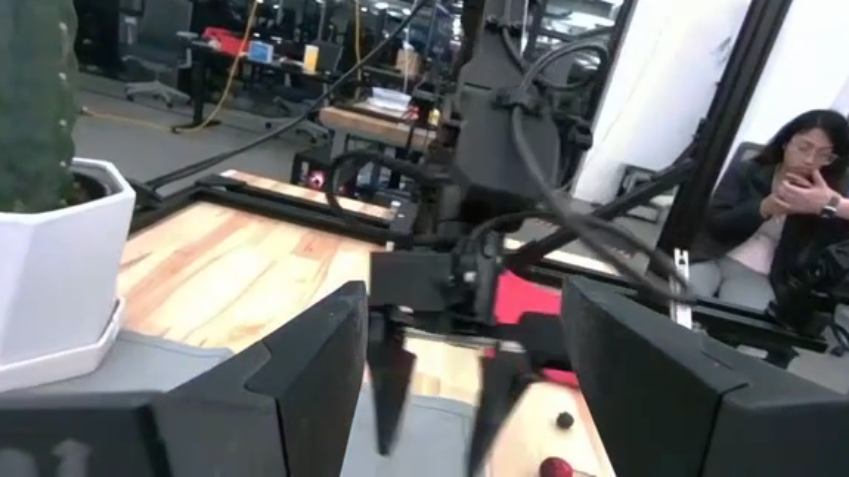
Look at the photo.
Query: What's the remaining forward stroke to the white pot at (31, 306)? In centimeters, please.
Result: 17.8 centimeters.
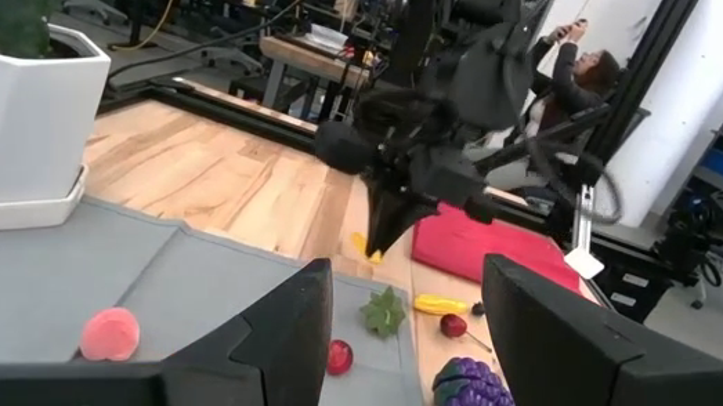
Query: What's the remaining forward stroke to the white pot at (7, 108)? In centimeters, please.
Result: 20.1 centimeters.
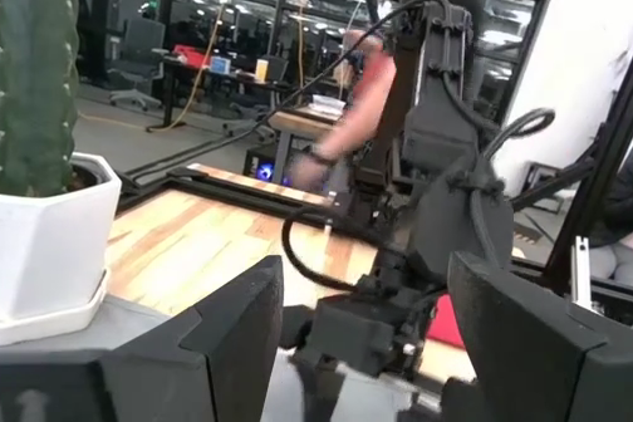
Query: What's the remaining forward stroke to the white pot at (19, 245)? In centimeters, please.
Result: 18.3 centimeters.
